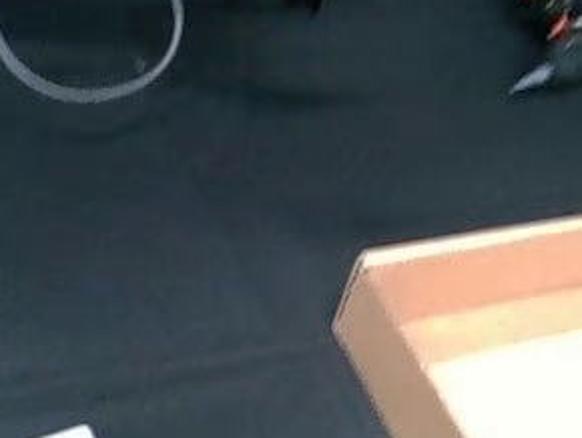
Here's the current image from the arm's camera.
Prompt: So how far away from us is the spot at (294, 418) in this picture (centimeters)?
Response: 27.3 cm

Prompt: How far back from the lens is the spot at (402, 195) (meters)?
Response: 0.373 m

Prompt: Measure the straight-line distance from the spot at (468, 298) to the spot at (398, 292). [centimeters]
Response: 4.0 cm

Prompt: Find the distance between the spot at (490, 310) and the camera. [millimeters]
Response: 331 mm

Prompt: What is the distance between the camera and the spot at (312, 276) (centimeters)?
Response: 32.3 cm

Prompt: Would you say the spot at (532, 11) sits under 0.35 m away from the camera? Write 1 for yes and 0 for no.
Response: 0

